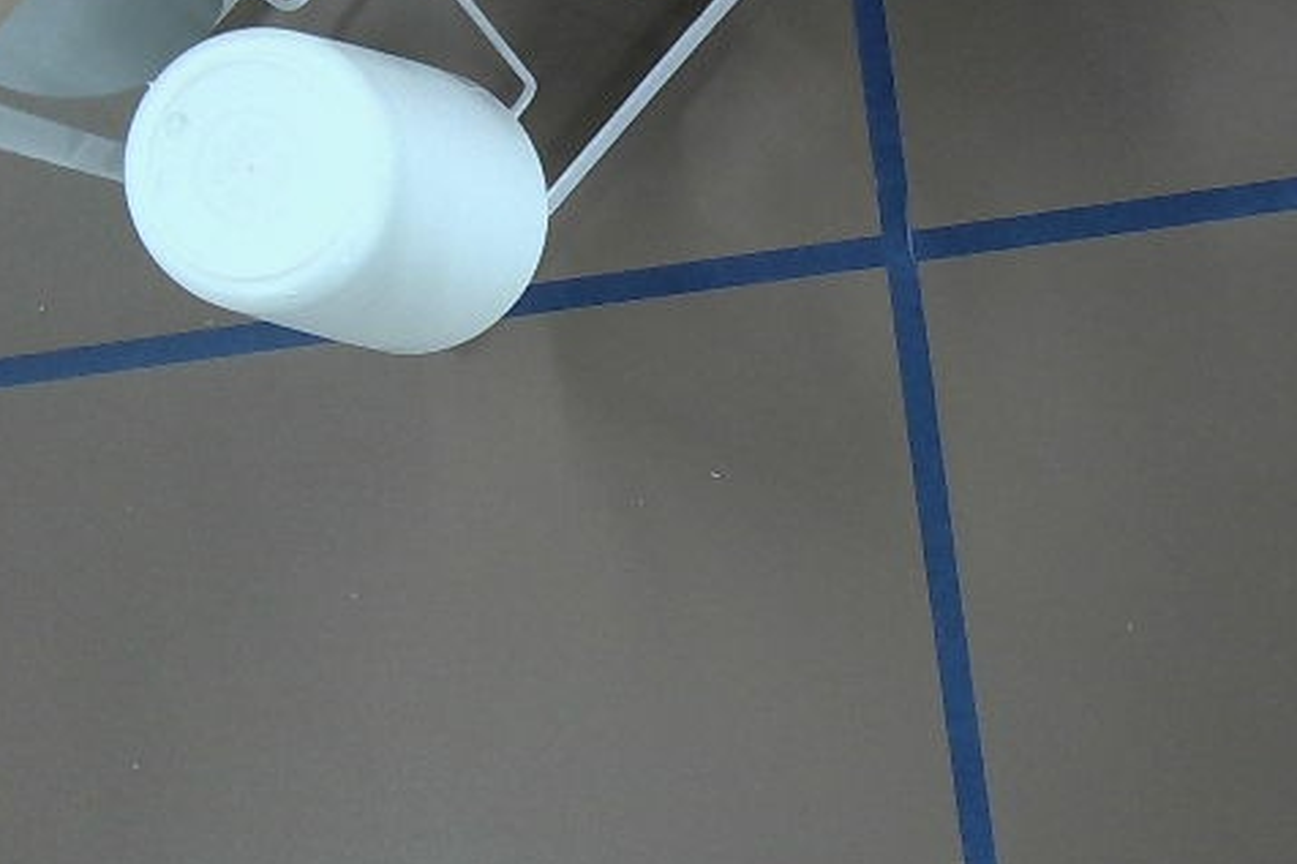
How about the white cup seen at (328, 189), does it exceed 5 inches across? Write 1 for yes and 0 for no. 0
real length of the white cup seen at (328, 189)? approximately 3.9 inches
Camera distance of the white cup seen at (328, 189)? approximately 9.8 inches
